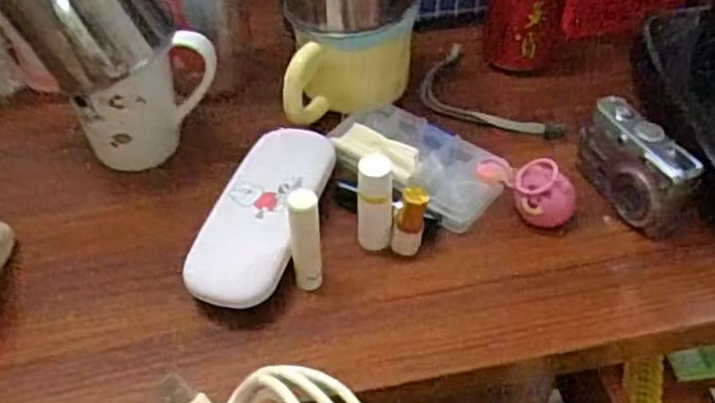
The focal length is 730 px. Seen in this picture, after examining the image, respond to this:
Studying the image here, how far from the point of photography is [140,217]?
52.6 centimetres

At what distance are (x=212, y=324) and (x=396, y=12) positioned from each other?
0.269 m

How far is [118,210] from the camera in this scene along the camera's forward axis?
20.98 inches

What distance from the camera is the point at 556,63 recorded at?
62.2cm

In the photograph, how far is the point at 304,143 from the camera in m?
0.527

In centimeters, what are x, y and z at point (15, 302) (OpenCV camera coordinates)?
(-22.0, 6.5, 46.7)

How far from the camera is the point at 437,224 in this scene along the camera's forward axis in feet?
1.667

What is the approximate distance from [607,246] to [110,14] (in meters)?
0.361

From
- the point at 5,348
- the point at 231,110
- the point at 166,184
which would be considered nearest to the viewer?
the point at 5,348

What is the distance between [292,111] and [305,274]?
0.456 feet

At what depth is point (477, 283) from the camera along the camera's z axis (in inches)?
18.43

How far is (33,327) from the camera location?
1.488ft

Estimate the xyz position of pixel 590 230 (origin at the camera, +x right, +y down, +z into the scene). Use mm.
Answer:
(160, 20, 499)

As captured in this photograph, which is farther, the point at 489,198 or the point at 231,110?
the point at 231,110

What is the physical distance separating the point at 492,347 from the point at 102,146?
312 mm

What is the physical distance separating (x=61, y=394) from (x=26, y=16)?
0.240m

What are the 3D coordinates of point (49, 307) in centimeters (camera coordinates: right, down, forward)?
(-19.7, 6.8, 46.5)

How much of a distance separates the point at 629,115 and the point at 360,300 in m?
0.223

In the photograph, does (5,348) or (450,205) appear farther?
(450,205)

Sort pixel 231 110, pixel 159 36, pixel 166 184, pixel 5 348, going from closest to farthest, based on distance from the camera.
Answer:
pixel 5 348 < pixel 159 36 < pixel 166 184 < pixel 231 110

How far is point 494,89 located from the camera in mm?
613

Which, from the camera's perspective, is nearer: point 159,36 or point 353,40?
point 159,36

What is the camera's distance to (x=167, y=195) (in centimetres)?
54.0
